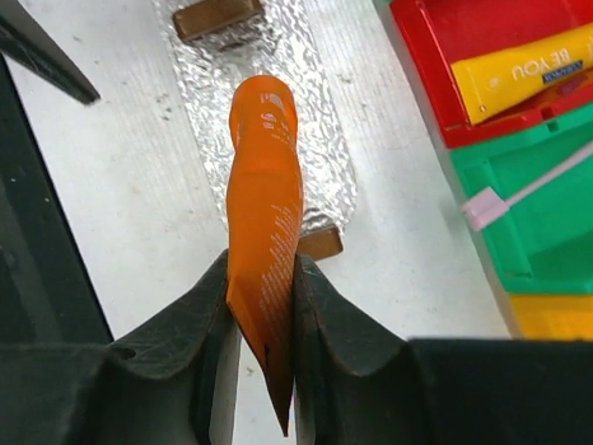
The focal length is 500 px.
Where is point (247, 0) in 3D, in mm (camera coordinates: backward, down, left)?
(-319, -145, 32)

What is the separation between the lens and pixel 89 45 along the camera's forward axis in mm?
406

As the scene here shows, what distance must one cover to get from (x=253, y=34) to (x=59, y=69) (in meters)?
0.209

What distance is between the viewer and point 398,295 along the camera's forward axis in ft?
1.413

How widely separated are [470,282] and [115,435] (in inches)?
16.63

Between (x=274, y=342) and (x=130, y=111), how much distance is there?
343mm

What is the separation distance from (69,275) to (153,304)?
79 millimetres

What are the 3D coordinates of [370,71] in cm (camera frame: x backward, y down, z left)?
(-40.3, -12.2, -6.0)

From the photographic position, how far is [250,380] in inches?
17.58

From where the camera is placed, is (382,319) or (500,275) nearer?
(500,275)

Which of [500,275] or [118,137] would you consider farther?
[118,137]

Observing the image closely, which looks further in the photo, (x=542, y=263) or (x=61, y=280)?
(x=61, y=280)

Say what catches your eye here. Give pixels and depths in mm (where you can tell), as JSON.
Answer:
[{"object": "slim whitish-pink toothbrush", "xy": [564, 164], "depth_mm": 373}, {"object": "red plastic bin", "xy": [468, 5], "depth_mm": 390}, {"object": "clear textured rectangular tray", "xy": [316, 139]}, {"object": "yellow toothpaste tube", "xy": [538, 66], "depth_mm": 357}, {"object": "orange tapered plastic toothpaste tube", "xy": [262, 183], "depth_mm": 138}]

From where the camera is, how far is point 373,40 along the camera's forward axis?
1.310ft

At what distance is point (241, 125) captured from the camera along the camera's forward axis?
175 millimetres

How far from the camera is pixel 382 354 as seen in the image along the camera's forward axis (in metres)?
0.075

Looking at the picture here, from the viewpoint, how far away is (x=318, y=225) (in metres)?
0.351

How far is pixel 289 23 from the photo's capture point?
0.398 meters
